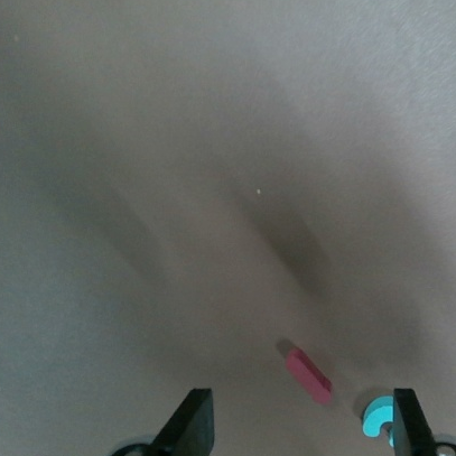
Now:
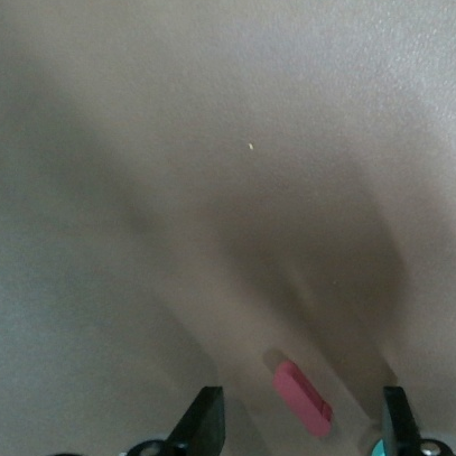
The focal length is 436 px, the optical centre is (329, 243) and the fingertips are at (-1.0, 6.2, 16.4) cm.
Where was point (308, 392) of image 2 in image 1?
[312, 371]
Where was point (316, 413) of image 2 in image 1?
[319, 386]
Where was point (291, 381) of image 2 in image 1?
[299, 363]
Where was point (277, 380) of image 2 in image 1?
[288, 363]
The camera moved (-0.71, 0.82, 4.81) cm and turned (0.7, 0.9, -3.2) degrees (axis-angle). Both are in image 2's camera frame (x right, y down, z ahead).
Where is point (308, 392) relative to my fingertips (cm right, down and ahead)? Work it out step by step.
In image 1: (312, 371)
Lens distortion: small, but the point shifts too little to triangulate reliably
Depth by eye ≈ 15.1 cm
Right of the camera = (x - centre x) × depth / focal length = (308 - 329) × 15.1 / 436 = -0.7 cm
Down from the camera = (y - centre y) × depth / focal length = (392 - 243) × 15.1 / 436 = 5.2 cm
From the fingertips = (right, down, depth) - fingertips = (-0.7, 5.2, 15.1) - (-1.0, 6.2, 16.4) = (0.3, -1.0, -1.3) cm
Between the fingers? maybe
